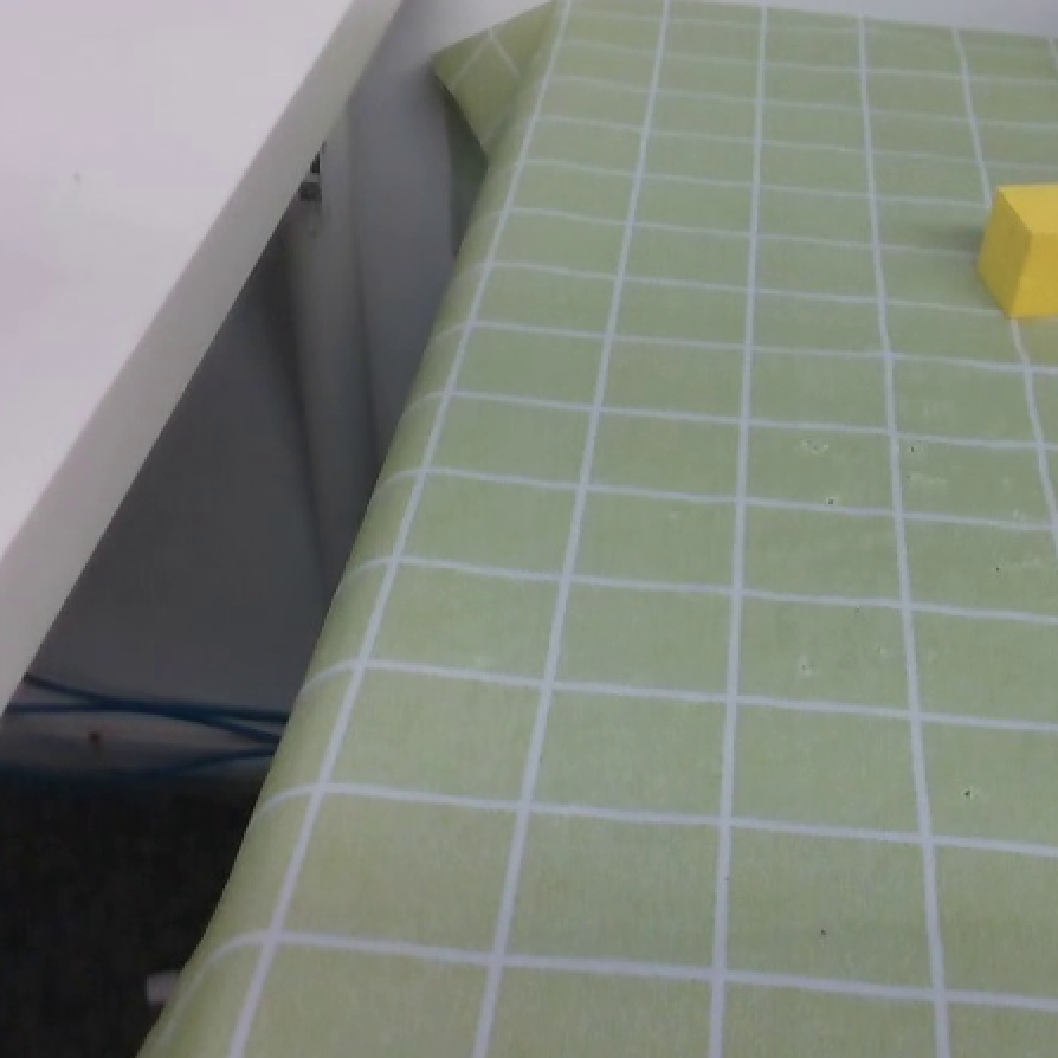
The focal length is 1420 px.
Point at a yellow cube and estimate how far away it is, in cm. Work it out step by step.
Pixel: (1049, 244)
Edges: (1049, 185), (1049, 313)
Apparent span = 313 - 185 = 128 px
Actual span ≈ 4.9 cm
Depth = focal length × actual span / apparent span = 1420 × 4.9 / 128 = 54.4 cm
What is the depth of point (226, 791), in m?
1.246
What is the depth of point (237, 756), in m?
1.213
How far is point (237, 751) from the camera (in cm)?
120.9
